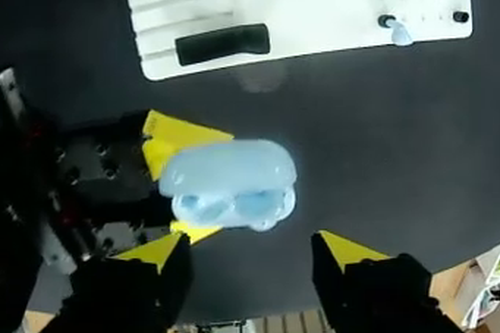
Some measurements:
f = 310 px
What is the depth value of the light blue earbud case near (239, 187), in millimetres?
It's 101 millimetres away.
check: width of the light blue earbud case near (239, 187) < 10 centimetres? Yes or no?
yes
